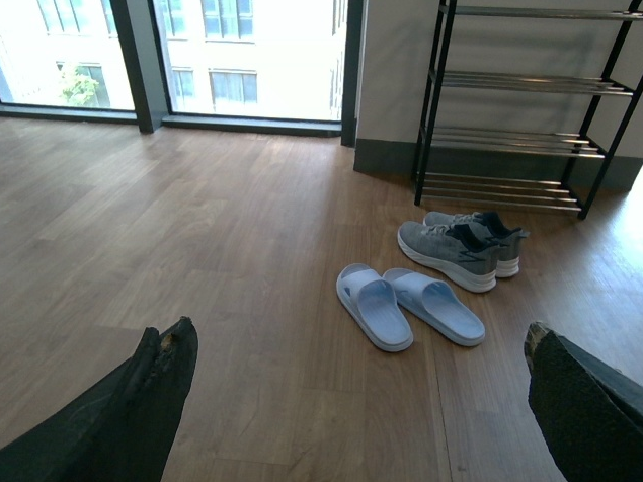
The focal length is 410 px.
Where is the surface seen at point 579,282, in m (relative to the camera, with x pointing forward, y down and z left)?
(0.890, 0.091, -0.574)

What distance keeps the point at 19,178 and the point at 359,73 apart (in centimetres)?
115.8

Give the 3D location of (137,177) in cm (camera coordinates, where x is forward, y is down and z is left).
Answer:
(129.8, -20.3, 59.4)

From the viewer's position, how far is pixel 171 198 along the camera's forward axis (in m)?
1.178

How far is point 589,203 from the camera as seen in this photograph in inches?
44.93

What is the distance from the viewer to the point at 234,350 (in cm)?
70.5

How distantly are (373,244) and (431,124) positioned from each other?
401 mm

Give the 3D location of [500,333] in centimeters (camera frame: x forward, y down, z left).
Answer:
(75.5, 17.5, -33.7)

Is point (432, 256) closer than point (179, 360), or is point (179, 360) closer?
point (179, 360)

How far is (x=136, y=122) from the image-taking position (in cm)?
172.8

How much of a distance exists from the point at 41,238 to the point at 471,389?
102.4 cm

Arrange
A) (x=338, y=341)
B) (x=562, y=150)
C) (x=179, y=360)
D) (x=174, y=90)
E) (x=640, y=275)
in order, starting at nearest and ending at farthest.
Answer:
(x=179, y=360)
(x=338, y=341)
(x=640, y=275)
(x=562, y=150)
(x=174, y=90)

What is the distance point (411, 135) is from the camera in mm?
1267

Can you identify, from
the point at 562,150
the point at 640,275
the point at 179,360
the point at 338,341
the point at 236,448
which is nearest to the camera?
the point at 179,360

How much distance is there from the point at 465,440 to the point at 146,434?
2.025 ft

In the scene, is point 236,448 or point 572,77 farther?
point 572,77

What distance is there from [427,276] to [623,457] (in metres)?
0.755

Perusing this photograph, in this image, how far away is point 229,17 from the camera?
1.653 metres

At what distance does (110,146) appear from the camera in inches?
59.56

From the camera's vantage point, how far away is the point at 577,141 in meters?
1.199

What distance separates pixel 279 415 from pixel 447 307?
1.213 feet

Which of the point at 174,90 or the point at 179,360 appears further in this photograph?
the point at 174,90

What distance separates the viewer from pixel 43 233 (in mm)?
1007
